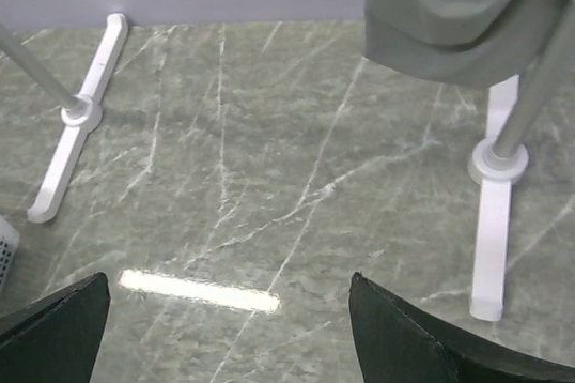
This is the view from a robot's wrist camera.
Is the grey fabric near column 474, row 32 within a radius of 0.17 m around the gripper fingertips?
no
